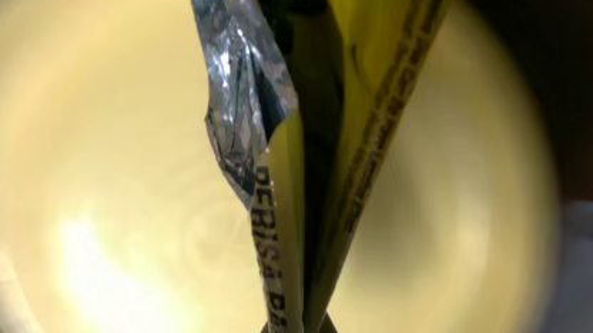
pixel x=80, y=330 distance from lens (millimeters):
158
distance camera to pixel x=181, y=69 (millimeters):
142
distance from camera to pixel x=66, y=43 (millimeters):
134
pixel x=543, y=46 range from camera (millimeters):
151
camera-to-pixel x=164, y=137 distance (millimeters):
146
pixel x=181, y=69 ↔ pixel x=66, y=43 distance (millimeters):
33
pixel x=512, y=295 depth value (millimeters):
154
